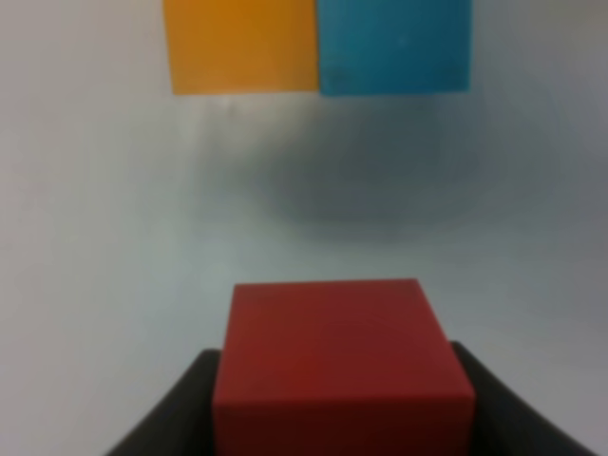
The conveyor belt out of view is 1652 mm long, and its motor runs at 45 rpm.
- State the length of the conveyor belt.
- 1652 mm
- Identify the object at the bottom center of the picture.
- It is a red block held between dark gripper fingers.
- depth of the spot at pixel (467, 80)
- About 18.1 centimetres.
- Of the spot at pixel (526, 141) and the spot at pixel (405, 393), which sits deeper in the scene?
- It's the spot at pixel (526, 141).
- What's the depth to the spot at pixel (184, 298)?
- Roughly 20.9 centimetres from the viewpoint.
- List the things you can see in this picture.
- A red block, an orange block, a blue block, dark gripper fingers and a pale surface.
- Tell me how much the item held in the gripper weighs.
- Can't tell from the photo.
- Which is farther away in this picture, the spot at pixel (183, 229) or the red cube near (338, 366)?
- The spot at pixel (183, 229) is the more distant one.
